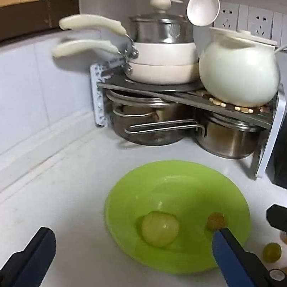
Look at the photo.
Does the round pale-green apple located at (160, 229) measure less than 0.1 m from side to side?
Yep
